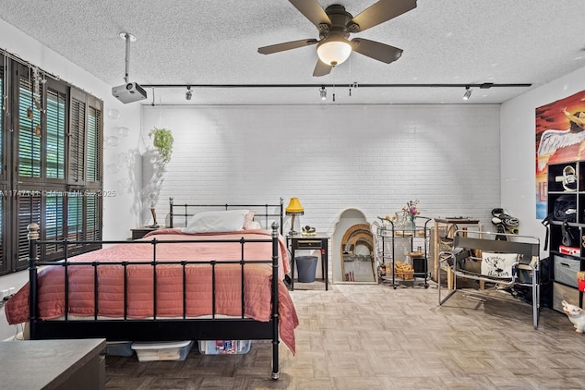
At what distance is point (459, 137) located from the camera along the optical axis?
5.52m

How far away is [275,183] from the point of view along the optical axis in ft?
18.1

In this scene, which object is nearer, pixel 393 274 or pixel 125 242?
pixel 125 242

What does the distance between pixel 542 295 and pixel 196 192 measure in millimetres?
4652

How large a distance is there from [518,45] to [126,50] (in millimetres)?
3654

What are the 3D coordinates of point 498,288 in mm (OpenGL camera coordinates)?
(2603, -1182, -4578)

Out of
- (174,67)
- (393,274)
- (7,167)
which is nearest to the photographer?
(7,167)

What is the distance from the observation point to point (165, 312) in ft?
8.13

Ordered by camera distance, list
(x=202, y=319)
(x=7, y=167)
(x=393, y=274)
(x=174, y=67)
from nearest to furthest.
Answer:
(x=202, y=319)
(x=7, y=167)
(x=174, y=67)
(x=393, y=274)

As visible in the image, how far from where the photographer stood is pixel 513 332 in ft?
11.0

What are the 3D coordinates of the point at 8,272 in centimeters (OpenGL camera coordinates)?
(-233, -63, -297)

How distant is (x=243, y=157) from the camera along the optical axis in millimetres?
5514

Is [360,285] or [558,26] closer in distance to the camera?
[558,26]

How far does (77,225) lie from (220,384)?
2517 mm

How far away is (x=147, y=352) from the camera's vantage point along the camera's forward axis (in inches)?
108

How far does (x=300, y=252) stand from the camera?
5530 mm

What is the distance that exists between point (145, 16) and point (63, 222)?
86.3 inches

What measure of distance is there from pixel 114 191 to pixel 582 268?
5.43 m

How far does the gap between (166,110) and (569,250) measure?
5.47m

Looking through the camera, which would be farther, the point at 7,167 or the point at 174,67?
the point at 174,67

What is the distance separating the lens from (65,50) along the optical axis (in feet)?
11.6

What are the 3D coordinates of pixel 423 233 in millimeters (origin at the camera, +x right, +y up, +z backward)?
(1896, -552, -5228)

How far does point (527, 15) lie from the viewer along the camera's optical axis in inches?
112
